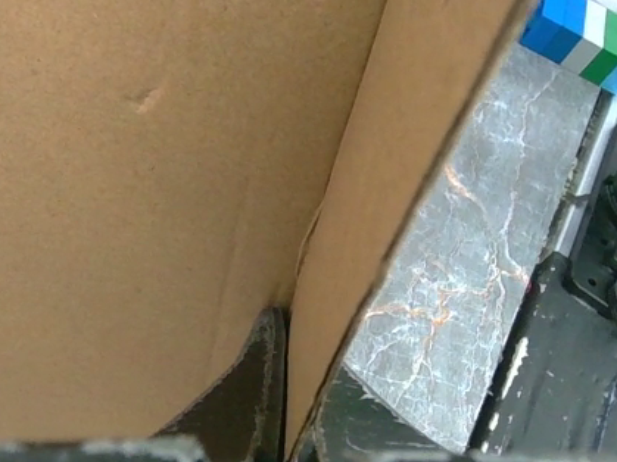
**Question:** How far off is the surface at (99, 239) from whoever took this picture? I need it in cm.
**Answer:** I'd estimate 12.8 cm.

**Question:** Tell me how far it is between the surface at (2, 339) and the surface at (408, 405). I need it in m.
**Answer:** Roughly 0.226 m in a straight line.

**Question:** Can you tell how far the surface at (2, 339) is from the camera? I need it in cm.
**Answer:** 15.5 cm, roughly.

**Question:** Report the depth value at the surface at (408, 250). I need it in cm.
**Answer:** About 38.4 cm from the camera.

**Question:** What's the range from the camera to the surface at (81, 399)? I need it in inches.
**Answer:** The surface at (81, 399) sits about 6.5 in away.

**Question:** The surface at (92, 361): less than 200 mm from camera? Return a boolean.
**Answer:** true

